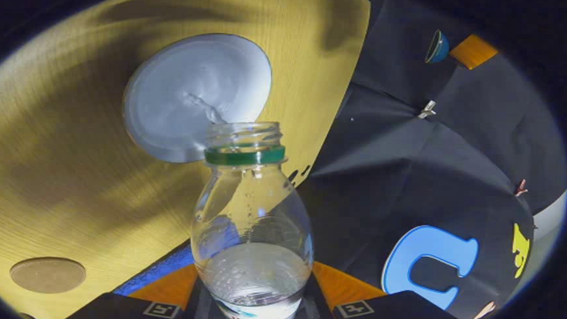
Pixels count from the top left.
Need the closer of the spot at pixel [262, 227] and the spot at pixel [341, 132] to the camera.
the spot at pixel [262, 227]
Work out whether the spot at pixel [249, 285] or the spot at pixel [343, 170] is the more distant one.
the spot at pixel [343, 170]
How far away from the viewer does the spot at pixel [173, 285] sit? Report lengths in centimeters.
7.8 cm
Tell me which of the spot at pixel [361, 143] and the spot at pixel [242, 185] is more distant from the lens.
the spot at pixel [361, 143]
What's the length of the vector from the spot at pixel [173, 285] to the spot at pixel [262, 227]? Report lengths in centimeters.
6.4 cm
